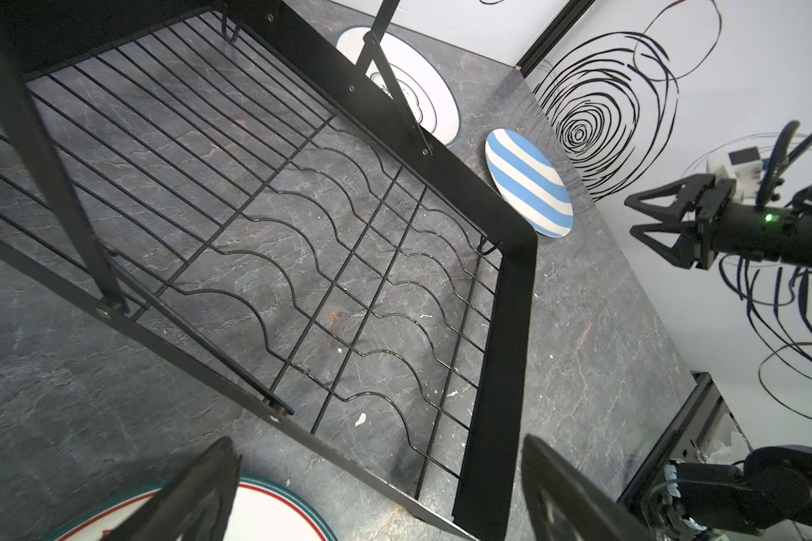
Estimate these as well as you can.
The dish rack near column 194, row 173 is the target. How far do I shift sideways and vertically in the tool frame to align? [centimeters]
15.0cm to the left; 4.6cm up.
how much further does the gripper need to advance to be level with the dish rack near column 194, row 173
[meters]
Approx. 0.191m.
